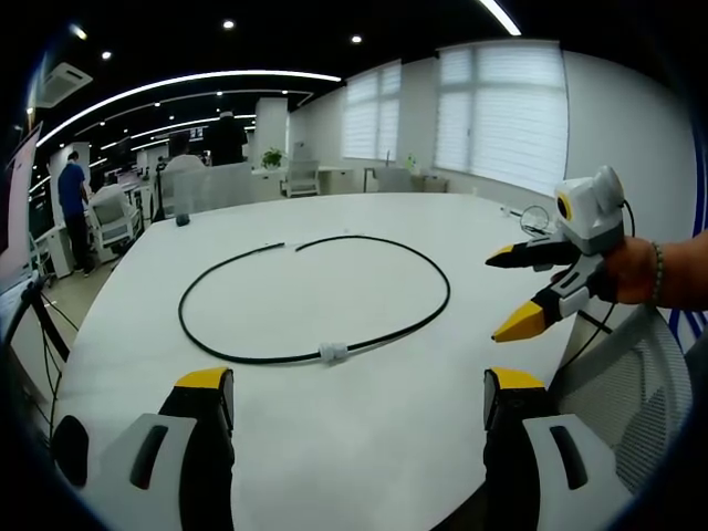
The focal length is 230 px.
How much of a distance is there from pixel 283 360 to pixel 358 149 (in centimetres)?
478.6

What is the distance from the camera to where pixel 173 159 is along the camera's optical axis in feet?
5.45

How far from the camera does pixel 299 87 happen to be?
15.562 feet

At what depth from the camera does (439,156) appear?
2.79 meters

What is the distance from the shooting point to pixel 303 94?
527.1 cm

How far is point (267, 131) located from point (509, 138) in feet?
18.50

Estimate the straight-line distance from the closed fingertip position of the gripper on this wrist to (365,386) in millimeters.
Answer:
132

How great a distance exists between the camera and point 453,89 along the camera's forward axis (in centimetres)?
225.6

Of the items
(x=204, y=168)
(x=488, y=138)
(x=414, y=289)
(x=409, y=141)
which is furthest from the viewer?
(x=409, y=141)

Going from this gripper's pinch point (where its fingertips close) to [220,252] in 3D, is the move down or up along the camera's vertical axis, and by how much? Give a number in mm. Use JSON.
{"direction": "up", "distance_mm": 95}

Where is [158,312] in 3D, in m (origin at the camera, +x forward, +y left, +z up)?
(0.287, 0.339, -0.077)

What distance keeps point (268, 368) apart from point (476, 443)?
0.781ft

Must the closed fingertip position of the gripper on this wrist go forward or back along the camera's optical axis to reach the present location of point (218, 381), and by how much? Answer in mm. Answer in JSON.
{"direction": "back", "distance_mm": 34}

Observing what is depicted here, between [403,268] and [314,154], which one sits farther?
[314,154]

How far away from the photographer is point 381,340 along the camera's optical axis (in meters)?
0.29

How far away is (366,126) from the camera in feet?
13.05

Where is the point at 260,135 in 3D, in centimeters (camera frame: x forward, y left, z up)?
(506.8, 254.0, 347.1)

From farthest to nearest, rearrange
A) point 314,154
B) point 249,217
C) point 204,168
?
point 314,154 → point 204,168 → point 249,217

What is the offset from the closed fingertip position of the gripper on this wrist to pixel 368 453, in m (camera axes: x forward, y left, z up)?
(0.043, -0.007, -0.105)

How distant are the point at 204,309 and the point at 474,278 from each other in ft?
1.71

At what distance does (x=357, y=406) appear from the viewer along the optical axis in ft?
0.67

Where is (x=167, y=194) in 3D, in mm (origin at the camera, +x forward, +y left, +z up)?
(1703, 1918, 743)

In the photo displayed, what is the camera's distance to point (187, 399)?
6.3 centimetres

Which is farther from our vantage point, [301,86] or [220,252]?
[301,86]

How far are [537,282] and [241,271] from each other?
676 mm

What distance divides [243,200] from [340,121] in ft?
15.42

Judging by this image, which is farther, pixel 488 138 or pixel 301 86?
pixel 301 86
